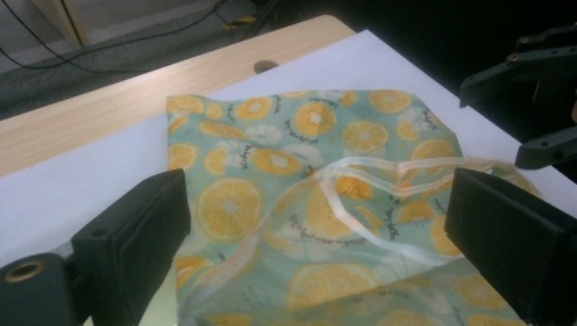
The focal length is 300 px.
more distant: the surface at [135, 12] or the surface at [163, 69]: the surface at [135, 12]
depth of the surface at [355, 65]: 53 centimeters
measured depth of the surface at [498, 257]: 8 centimeters
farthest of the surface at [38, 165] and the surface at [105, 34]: the surface at [105, 34]
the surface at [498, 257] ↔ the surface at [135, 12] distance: 186 centimeters
